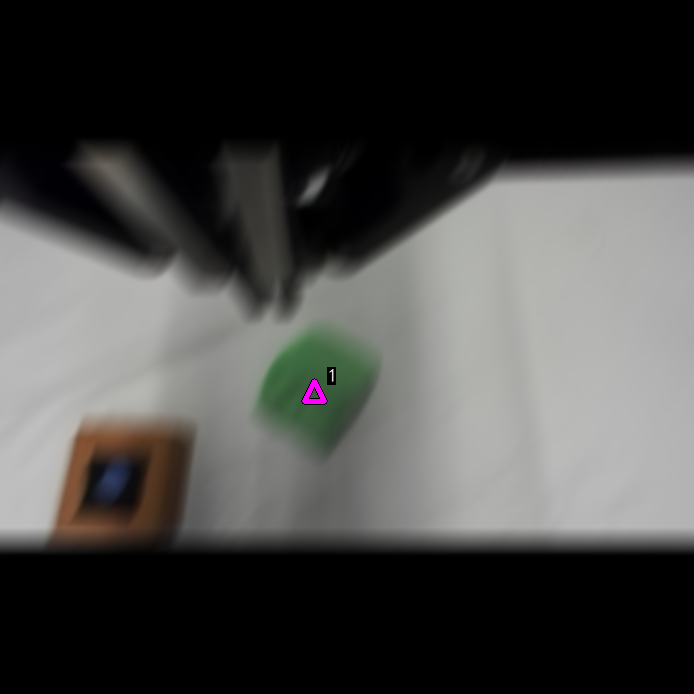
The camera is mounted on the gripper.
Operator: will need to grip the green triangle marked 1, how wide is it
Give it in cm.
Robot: Looks like 8.9 centimetres.
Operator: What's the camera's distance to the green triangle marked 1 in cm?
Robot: The green triangle marked 1 sits about 33.6 centimetres away.
